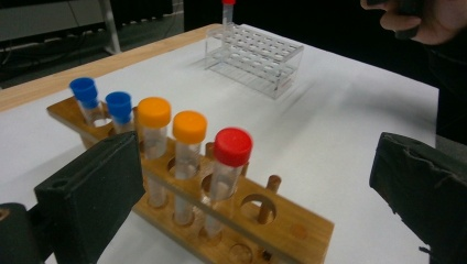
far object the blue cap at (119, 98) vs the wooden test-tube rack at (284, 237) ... blue cap
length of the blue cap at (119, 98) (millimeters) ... 21
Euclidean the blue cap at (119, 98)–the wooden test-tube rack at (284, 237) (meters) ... 0.140
